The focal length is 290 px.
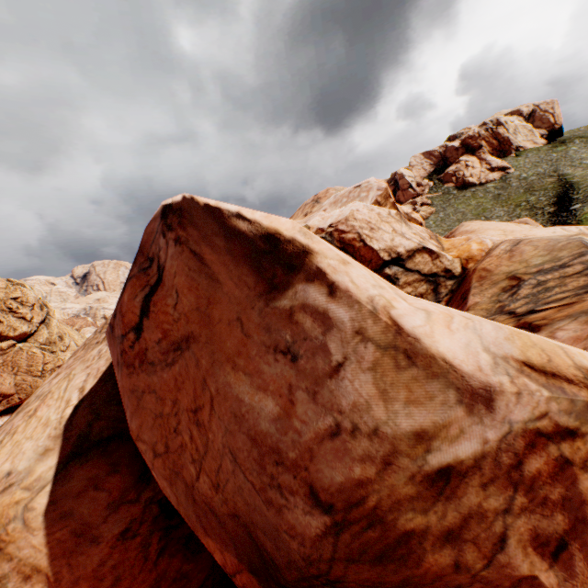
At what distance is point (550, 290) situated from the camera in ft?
36.6

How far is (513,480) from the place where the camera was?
371cm

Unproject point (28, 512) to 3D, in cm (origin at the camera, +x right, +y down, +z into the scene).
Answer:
(-757, 621, 837)

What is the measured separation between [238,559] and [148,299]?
5799 millimetres

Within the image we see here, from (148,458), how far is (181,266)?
17.6ft

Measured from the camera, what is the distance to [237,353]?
5188mm

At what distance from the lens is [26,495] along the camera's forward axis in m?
8.55

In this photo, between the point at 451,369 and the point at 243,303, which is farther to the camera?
the point at 243,303

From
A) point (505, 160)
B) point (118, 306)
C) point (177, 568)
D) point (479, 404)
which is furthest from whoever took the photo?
point (505, 160)

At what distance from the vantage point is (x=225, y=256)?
5.38 m

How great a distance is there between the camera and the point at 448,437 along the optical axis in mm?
3773

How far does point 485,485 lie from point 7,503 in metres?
12.3

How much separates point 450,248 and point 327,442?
62.1 ft

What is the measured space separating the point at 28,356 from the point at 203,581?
2201 inches

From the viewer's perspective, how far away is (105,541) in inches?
330

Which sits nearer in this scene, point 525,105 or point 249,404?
point 249,404

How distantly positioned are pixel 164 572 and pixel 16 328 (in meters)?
58.9

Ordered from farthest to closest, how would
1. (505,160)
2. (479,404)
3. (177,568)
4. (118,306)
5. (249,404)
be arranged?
(505,160) > (177,568) > (118,306) > (249,404) > (479,404)

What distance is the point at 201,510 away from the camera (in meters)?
6.54

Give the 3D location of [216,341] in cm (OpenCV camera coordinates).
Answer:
(-145, 88, 550)

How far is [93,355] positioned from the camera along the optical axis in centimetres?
1272

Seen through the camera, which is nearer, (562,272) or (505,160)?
(562,272)

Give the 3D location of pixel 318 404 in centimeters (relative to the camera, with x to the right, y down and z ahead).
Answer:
(36, 164, 434)
